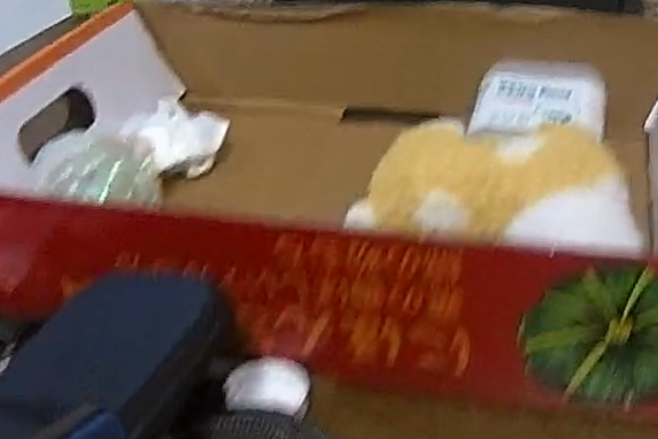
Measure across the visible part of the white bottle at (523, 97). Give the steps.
Real size: about 6.4 cm
Endpoints: (475, 95), (606, 101)
Apparent size = sqrt((606 - 475)^2 + (101 - 95)^2) = 131 px
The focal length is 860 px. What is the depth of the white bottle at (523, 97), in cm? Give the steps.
Depth = focal length * real size / apparent size = 860 * 6.4 / 131 = 42.0 cm
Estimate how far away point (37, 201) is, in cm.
28.2
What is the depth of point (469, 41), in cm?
45.6
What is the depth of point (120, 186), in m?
0.347
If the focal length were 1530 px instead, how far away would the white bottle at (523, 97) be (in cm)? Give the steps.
Depth = focal length * real size / apparent size = 1530 * 6.4 / 131 = 74.7 cm
